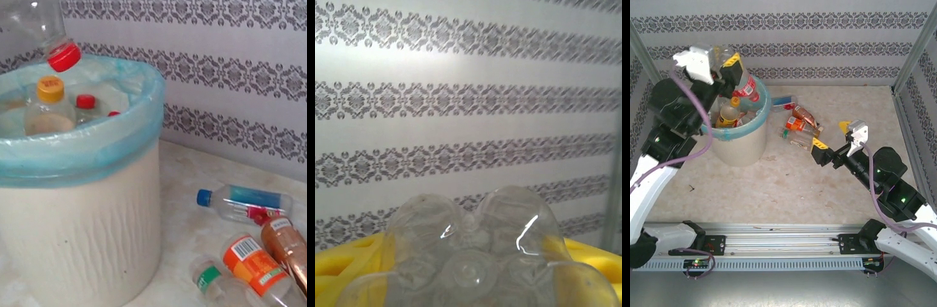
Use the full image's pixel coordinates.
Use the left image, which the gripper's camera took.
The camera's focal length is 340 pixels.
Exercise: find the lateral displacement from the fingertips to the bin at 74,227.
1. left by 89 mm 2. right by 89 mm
1
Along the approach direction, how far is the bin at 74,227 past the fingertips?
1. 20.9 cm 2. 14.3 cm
1
